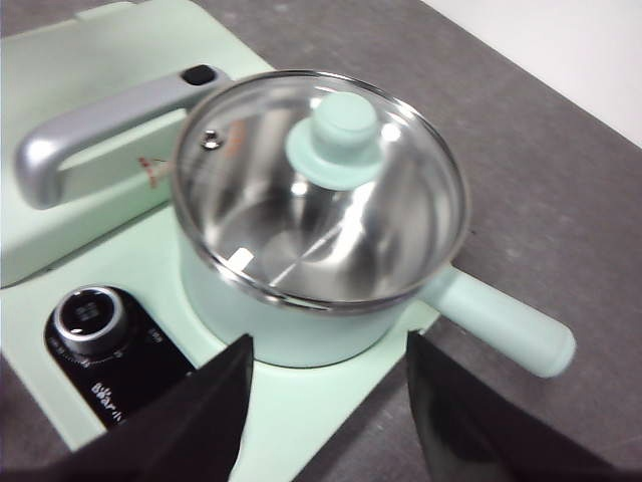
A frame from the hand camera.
Work out how far left or right the lid located at (335, 220) is from the claw. Tell me briefly.
Answer: For the lid located at (335, 220): 0.4cm right.
how far do I still have to push forward to be even with the lid located at (335, 220)
Tell me briefly.
Answer: Close to 16.9cm.
